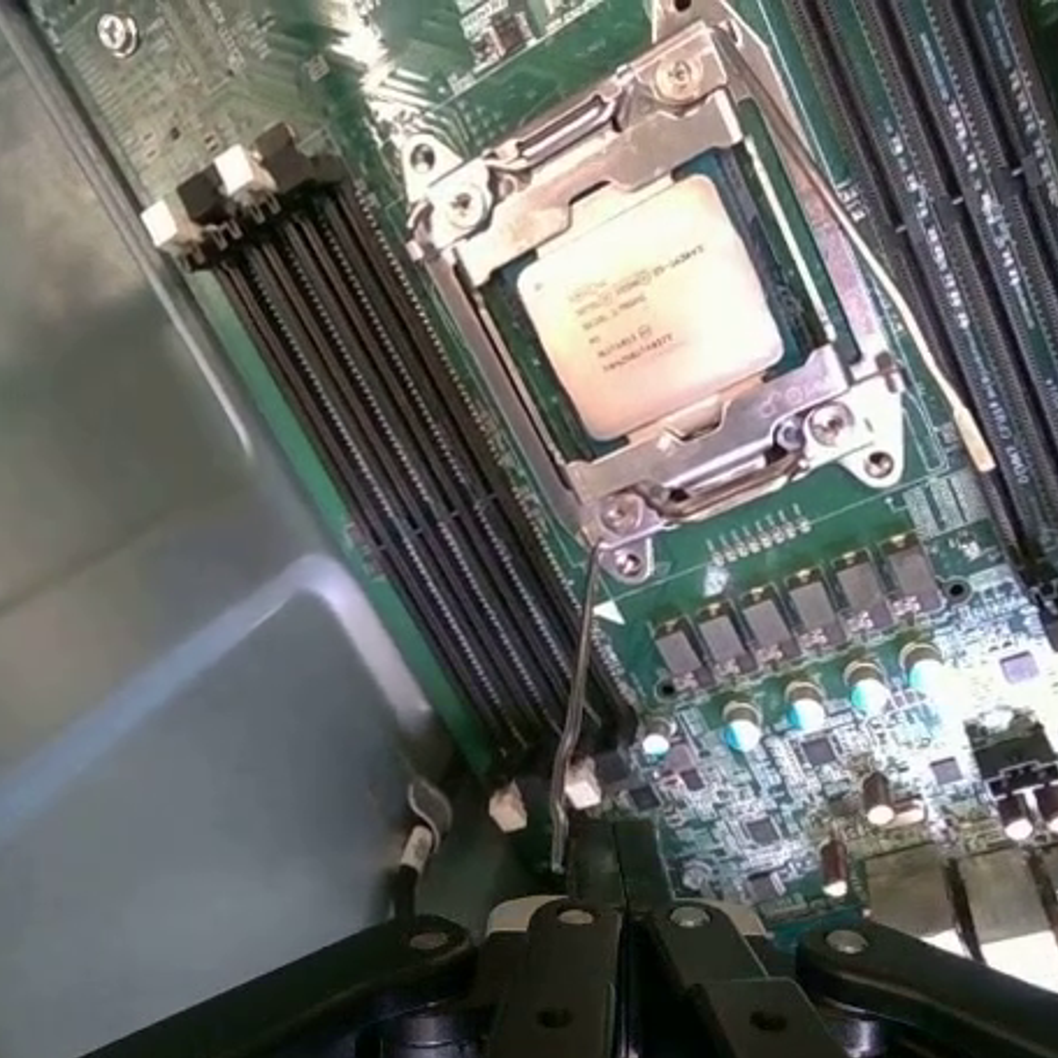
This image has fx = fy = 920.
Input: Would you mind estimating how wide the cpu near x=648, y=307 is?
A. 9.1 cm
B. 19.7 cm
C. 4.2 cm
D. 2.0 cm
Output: C
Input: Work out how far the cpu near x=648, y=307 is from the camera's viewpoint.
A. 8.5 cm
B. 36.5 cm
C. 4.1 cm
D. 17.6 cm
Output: D
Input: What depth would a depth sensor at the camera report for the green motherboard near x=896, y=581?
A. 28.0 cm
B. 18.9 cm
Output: B
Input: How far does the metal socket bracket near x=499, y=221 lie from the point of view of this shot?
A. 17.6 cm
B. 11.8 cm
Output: A
